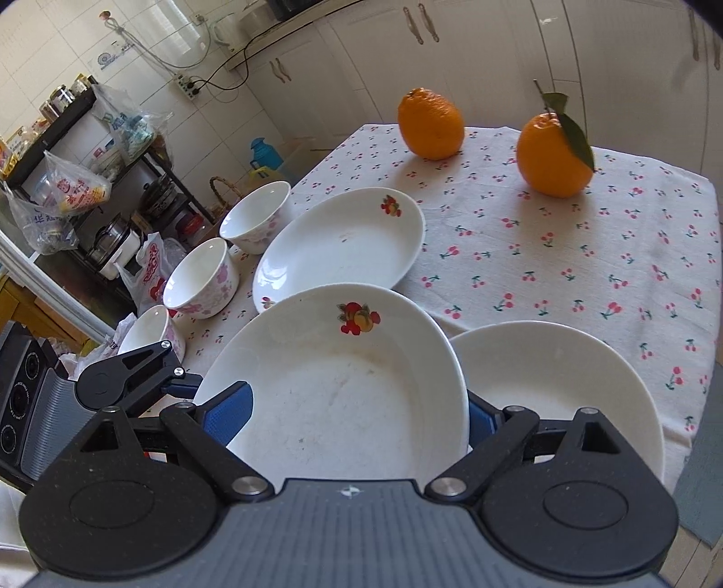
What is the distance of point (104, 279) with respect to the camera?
1.216 meters

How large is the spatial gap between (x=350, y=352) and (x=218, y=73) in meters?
1.966

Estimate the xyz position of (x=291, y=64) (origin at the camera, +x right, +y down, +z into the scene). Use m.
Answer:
(-0.274, -1.138, 1.245)

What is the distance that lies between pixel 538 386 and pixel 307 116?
5.780 ft

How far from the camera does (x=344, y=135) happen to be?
1.527 m

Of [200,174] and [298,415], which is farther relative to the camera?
[200,174]

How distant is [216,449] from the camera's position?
0.069 metres

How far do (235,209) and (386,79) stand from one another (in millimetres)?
992

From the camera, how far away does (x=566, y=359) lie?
0.174m

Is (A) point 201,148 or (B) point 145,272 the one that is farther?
(A) point 201,148

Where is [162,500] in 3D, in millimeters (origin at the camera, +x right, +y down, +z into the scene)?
(-34, 35, 47)

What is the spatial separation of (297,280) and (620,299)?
310mm

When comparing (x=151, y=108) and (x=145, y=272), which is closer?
(x=145, y=272)

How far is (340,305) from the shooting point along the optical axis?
18.3 centimetres

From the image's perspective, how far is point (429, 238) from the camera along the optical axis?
12.44 inches

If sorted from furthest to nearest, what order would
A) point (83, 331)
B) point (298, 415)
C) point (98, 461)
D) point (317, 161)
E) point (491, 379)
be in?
point (317, 161), point (83, 331), point (491, 379), point (298, 415), point (98, 461)

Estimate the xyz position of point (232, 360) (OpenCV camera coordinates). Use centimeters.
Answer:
(-7.2, 3.1, 19.5)

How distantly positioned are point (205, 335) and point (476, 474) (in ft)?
1.275

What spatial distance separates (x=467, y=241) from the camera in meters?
0.294

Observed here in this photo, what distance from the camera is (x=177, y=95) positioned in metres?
1.352

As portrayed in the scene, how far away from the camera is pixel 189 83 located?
1.331m

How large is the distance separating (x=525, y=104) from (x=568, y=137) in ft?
2.675

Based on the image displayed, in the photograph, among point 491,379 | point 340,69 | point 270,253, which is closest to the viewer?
point 491,379
